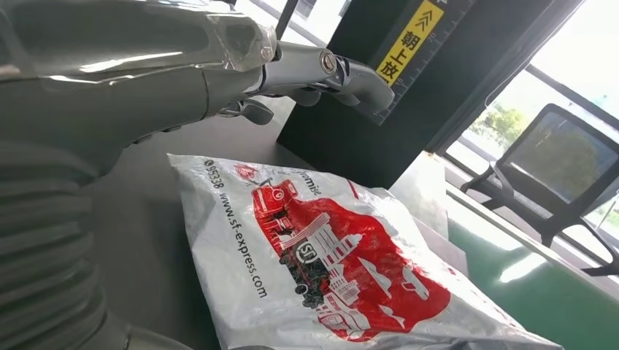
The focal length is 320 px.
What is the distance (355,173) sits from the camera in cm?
32.7
